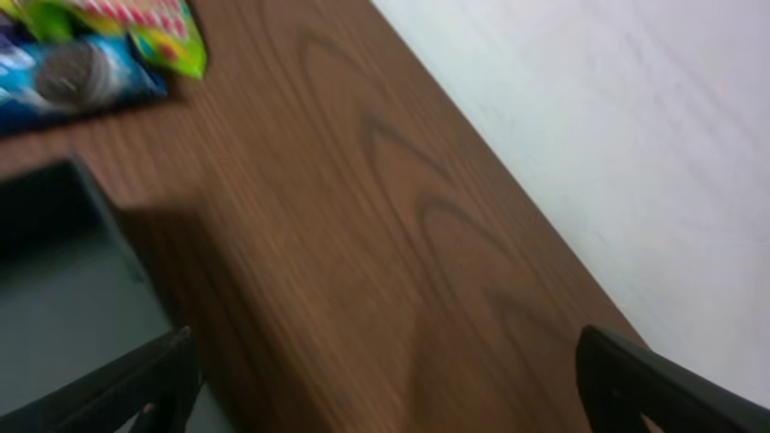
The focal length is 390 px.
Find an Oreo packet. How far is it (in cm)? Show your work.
Position in the image: (65, 79)
Opposite edges: (67, 44), (83, 113)
Size in pixels = sqrt((83 - 67)**2 + (113 - 44)**2) = 71 px
Physical size ~ 4.6 cm
Depth = focal length * physical size / size in pixels = 390 * 4.6 / 71 = 25.3 cm
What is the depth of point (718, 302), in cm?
31.0
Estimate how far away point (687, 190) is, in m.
0.294
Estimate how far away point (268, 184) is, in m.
0.312
